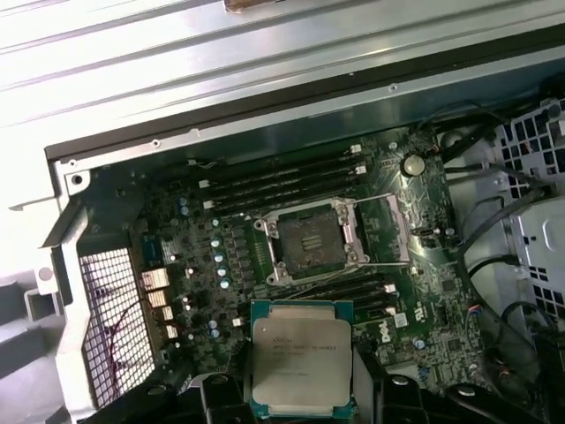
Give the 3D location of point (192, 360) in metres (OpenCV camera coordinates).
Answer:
(-0.089, 0.145, 0.350)

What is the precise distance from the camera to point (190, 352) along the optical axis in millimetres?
349

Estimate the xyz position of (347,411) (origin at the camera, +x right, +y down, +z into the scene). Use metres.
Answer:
(0.029, 0.085, 0.152)

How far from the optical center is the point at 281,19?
370 millimetres

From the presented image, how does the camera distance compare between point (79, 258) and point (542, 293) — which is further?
point (542, 293)

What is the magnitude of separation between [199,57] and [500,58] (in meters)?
0.29

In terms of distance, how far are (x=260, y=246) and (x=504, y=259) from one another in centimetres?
24.5

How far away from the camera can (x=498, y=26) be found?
0.36m

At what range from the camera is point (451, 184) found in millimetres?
358

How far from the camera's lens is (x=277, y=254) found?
34.6 centimetres

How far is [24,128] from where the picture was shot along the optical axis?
373 mm

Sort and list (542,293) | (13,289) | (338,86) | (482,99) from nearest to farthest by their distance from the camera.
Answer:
(338,86)
(482,99)
(542,293)
(13,289)

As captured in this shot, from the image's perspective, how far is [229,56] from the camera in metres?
0.37

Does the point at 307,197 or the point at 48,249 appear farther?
the point at 307,197

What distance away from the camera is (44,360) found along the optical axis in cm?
36.7

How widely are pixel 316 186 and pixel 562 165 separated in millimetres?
203

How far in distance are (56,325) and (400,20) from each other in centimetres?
48.6

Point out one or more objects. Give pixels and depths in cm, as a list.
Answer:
- cpu (300, 359): 15.1 cm
- motherboard socket (311, 243): 34.5 cm
